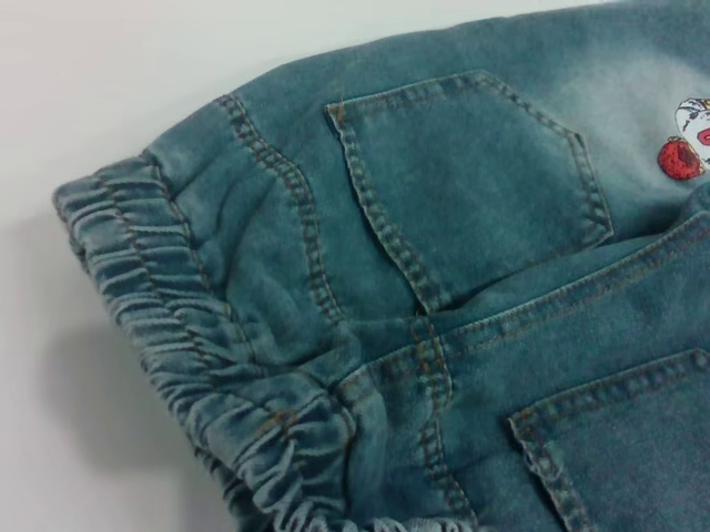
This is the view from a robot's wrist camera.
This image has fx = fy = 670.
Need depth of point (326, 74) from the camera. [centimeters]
32.4
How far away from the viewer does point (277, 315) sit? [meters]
0.260
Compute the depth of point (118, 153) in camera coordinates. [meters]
0.299
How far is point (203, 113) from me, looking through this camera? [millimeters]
296
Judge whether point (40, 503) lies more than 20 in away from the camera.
No
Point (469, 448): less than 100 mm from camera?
No
